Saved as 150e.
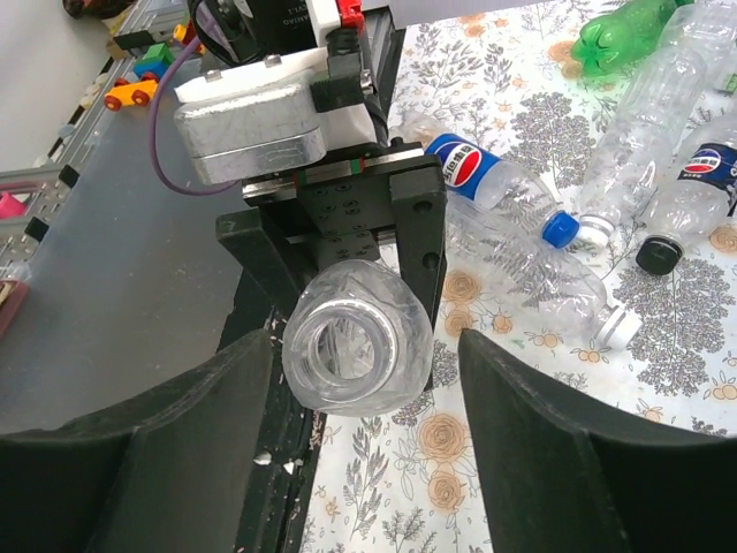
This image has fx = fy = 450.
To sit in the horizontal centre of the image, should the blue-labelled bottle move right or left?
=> Left.
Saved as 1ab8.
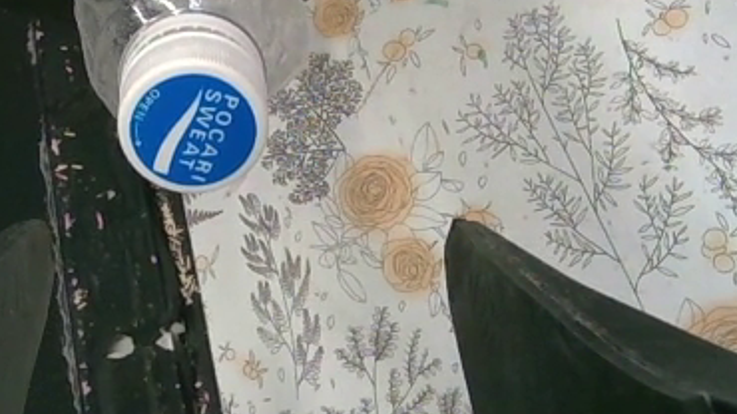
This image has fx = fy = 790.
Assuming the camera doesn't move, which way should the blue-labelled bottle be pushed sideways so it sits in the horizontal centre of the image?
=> Right.
